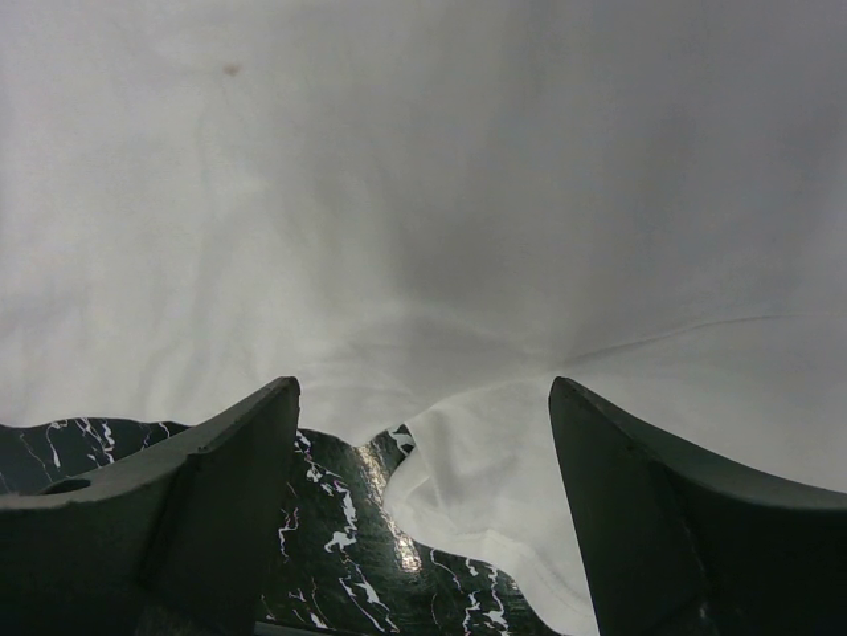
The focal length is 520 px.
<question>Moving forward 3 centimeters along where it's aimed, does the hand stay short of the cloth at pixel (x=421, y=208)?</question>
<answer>yes</answer>
